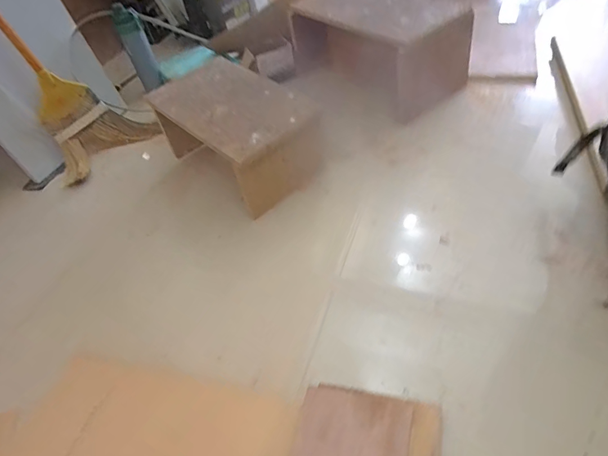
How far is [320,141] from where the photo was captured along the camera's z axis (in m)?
0.96

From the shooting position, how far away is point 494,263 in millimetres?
748

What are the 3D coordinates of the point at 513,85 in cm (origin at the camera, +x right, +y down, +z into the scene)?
(55.6, -37.8, 109.9)

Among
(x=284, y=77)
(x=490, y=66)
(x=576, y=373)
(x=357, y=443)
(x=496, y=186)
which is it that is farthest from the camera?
(x=284, y=77)

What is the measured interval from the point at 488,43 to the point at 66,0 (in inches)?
48.90

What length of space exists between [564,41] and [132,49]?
1.25 meters

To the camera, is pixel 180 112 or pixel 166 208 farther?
pixel 166 208

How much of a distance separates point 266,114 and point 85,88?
612 millimetres

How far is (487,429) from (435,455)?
9.8cm

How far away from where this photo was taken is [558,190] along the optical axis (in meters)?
0.83

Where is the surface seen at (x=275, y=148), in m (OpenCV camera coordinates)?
(-0.059, -0.160, 0.835)

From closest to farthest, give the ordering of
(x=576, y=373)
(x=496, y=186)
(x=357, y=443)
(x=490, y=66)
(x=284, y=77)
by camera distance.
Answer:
(x=357, y=443) < (x=576, y=373) < (x=496, y=186) < (x=490, y=66) < (x=284, y=77)

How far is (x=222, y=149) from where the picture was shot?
2.612 feet

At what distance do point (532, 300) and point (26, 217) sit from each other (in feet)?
3.83

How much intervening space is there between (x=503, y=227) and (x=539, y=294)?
0.15m

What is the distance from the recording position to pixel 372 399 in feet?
1.92

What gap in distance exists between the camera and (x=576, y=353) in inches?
24.40

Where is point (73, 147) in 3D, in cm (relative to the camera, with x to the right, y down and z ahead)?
(-64.7, -22.7, 116.0)

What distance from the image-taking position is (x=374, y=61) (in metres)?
0.99

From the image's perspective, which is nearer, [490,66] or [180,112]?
[180,112]

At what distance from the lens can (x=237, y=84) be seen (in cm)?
91.2

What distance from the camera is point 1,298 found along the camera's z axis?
34.83 inches
